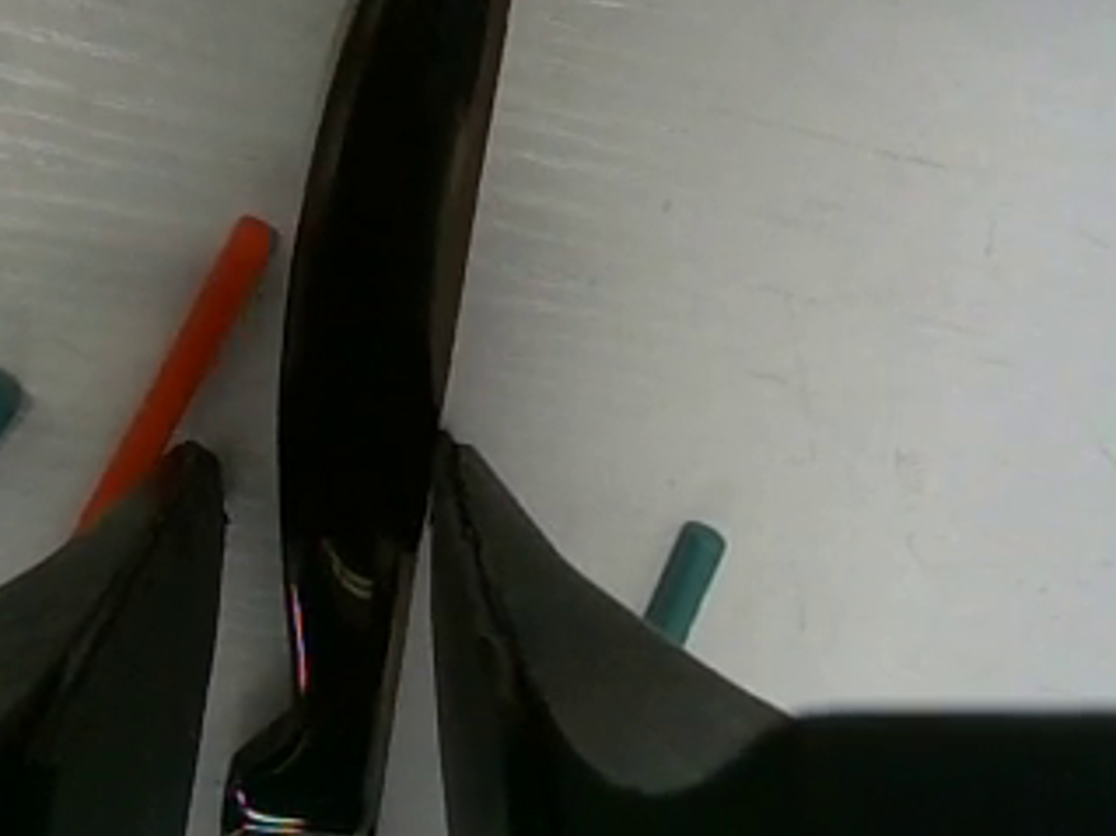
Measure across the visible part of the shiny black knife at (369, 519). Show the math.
True span ≈ 1.5 cm
Edge pixels: (281, 507), (420, 527)
Span in pixels = √((420 − 281)² + (527 − 507)²) = 140 px
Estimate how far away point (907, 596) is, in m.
0.158
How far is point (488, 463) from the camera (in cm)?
13.7
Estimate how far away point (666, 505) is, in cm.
15.2
